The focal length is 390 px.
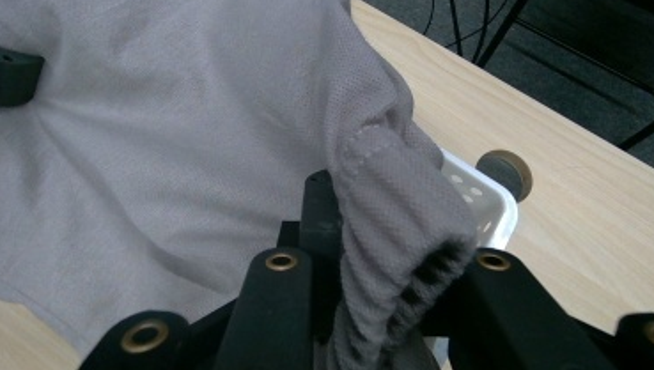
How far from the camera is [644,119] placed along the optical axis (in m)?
1.12

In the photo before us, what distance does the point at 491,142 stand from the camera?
33.7 cm

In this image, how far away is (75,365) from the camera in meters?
0.28

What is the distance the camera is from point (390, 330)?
0.234 feet

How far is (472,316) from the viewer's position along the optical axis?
0.07 meters

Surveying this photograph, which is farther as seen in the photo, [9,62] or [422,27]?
[422,27]

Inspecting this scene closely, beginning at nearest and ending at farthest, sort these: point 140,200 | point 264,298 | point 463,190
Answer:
point 264,298
point 140,200
point 463,190

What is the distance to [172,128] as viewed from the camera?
5.96 inches

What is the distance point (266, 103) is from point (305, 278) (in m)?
0.08

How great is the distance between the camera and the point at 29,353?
0.28 m

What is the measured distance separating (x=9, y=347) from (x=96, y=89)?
0.25 meters

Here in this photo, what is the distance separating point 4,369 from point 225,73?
295 mm

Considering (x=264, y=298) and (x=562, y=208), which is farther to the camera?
(x=562, y=208)

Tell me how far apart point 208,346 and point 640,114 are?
144.4cm

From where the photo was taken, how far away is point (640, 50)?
1.15 m

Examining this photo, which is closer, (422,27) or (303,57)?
(303,57)

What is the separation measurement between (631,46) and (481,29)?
47.1 cm

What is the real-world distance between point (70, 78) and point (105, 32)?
0.079 feet

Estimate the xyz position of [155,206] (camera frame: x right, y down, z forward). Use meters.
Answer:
(-0.070, 0.009, 0.157)

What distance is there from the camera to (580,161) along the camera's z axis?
1.092 feet

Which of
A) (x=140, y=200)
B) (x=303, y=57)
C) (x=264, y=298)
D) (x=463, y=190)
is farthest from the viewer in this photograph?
(x=463, y=190)

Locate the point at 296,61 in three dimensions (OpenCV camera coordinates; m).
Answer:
(-0.010, -0.040, 0.123)

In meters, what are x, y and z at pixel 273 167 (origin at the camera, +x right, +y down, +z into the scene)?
(-0.019, -0.006, 0.135)
